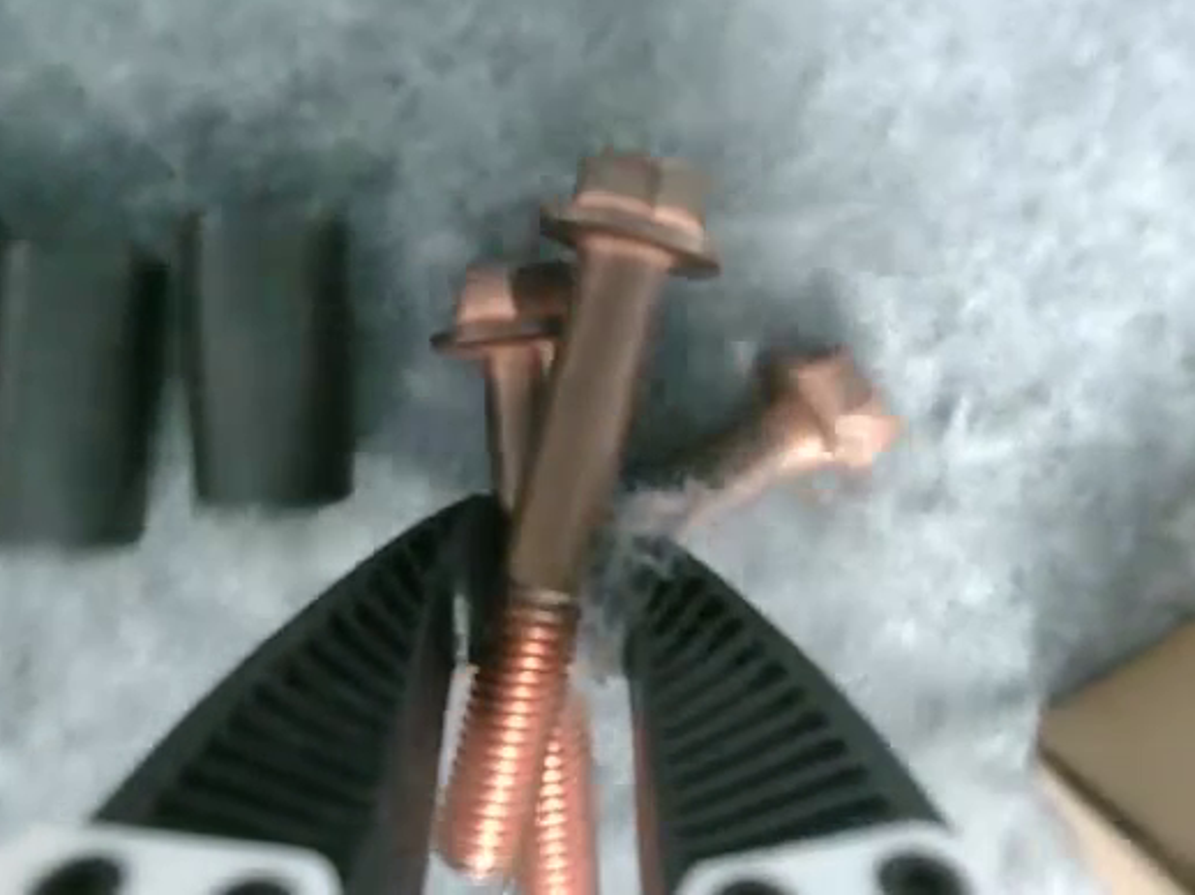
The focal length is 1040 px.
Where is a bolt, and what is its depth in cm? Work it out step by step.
Pixel: (630, 224)
Endpoints: (535, 804), (643, 158)
Span in the image = sqrt((643 - 535)**2 + (804 - 158)**2) = 655 px
Physical span ~ 7.0 cm
Depth = focal length * physical span / span in the image = 1040 * 7.0 / 655 = 11.1 cm
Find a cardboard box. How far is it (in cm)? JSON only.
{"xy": [1184, 755], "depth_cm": 12.5}
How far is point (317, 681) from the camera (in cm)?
9.2
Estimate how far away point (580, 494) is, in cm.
10.8
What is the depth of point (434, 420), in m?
0.130
